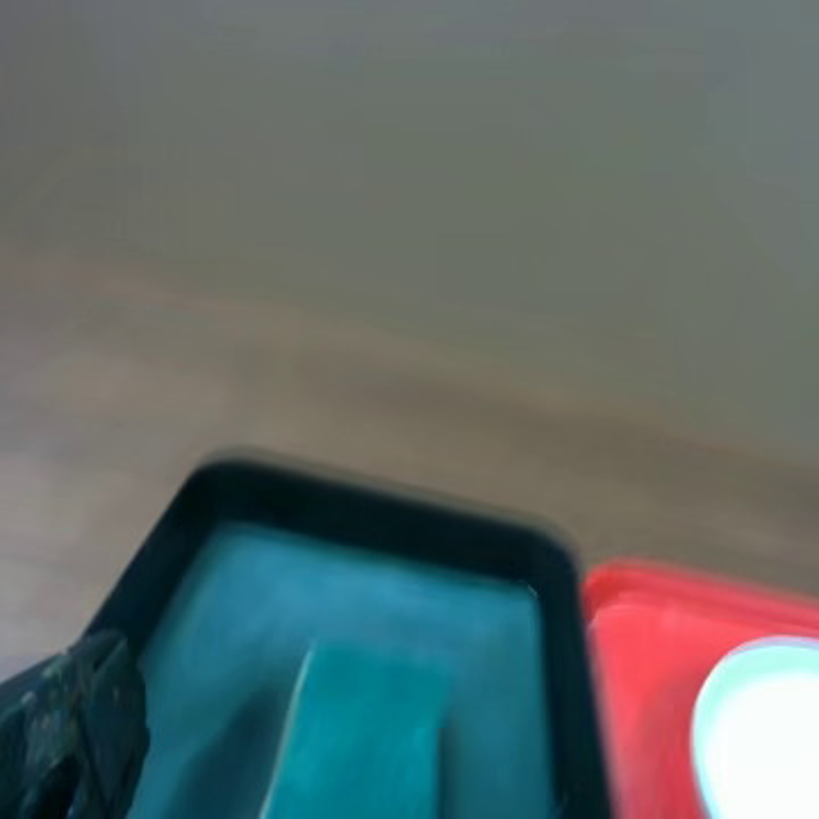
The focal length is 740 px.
[request] What is the projected distance from the fingertips to the green sponge along the approach direction? Roughly is fine. Don't use digits.
[reply] eleven centimetres
[request] Find the gripper displacement, left-right and up-down in the camera view, that aligns it with the green sponge. Roughly is fine. Don't use digits.
[reply] five centimetres to the left, fourteen centimetres down
